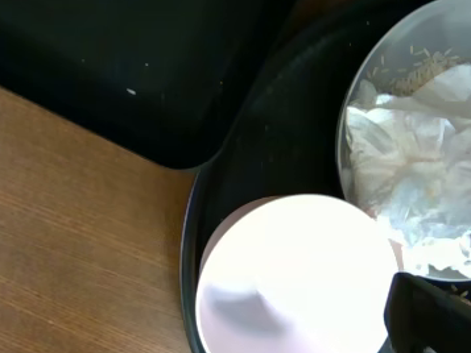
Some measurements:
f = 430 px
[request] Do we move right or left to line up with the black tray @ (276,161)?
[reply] right
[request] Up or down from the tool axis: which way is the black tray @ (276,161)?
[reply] down
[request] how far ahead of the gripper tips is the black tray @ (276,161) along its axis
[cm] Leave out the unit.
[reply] 17.4
